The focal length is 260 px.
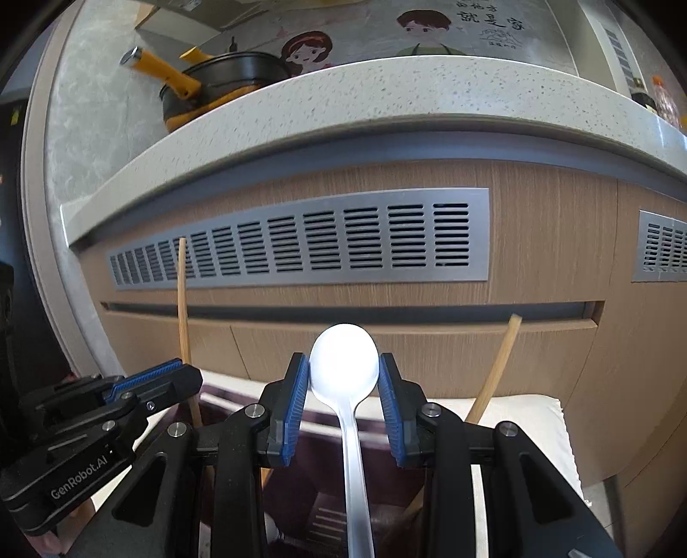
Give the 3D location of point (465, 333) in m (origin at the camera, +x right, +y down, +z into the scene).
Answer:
(0.119, 0.040, 0.234)

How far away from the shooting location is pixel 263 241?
0.250m

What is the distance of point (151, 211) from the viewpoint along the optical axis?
276 mm

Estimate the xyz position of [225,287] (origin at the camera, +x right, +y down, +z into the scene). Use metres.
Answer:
(-0.136, -0.004, 0.287)

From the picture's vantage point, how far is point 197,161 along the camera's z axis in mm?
206

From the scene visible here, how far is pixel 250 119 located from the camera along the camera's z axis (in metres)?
0.179

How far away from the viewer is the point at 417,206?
200mm

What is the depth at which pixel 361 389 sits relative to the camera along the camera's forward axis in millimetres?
119

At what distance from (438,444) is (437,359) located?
0.673 feet

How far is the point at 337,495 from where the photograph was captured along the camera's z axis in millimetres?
174

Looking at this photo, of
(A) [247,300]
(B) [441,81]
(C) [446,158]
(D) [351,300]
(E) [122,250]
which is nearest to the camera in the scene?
(B) [441,81]

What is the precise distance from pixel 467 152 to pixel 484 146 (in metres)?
0.016

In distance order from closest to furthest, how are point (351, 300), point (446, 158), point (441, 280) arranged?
1. point (446, 158)
2. point (441, 280)
3. point (351, 300)

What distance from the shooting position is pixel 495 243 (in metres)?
0.193

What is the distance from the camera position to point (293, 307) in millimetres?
278

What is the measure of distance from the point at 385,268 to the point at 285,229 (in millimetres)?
99

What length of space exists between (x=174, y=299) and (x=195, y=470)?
13.09 inches

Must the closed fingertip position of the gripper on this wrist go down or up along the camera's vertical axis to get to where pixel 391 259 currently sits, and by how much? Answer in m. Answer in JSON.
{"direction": "up", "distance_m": 0.064}

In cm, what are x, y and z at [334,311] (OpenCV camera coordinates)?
(-0.8, 2.0, 26.7)

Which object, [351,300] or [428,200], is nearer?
[428,200]

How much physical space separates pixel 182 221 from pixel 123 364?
533mm

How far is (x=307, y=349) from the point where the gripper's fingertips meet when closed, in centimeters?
16.9

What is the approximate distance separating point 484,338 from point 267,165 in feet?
0.863

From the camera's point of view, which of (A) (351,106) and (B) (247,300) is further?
(B) (247,300)

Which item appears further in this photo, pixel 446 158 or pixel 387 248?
pixel 387 248

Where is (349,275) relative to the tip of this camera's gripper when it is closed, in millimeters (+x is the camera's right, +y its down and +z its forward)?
(5, -51, 110)

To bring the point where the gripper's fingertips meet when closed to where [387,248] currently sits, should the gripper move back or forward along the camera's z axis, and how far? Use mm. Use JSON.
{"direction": "forward", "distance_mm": 92}
